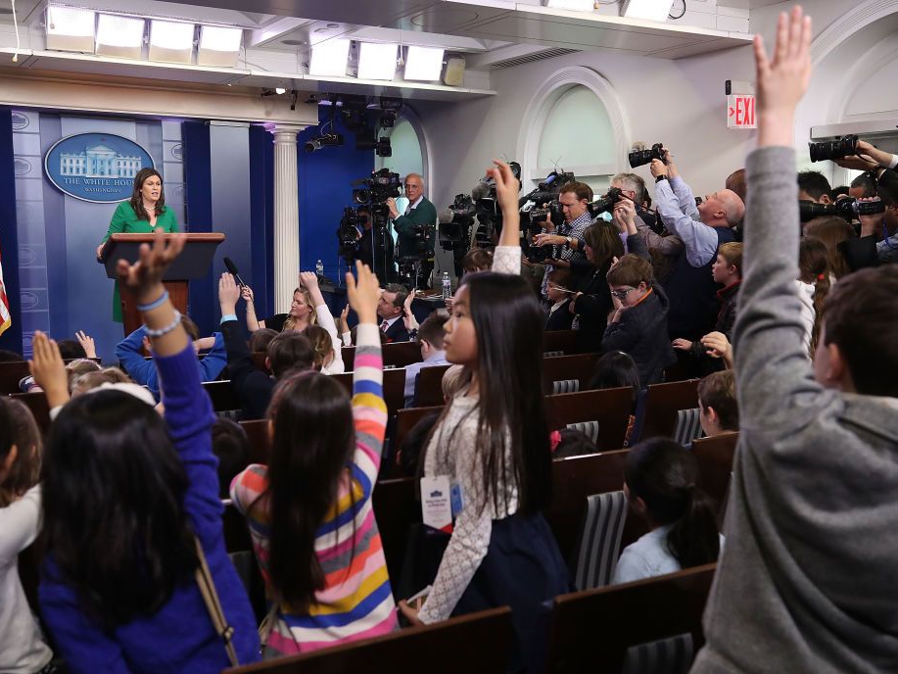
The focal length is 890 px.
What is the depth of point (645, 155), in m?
5.035
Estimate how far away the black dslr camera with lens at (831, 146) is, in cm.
375.4
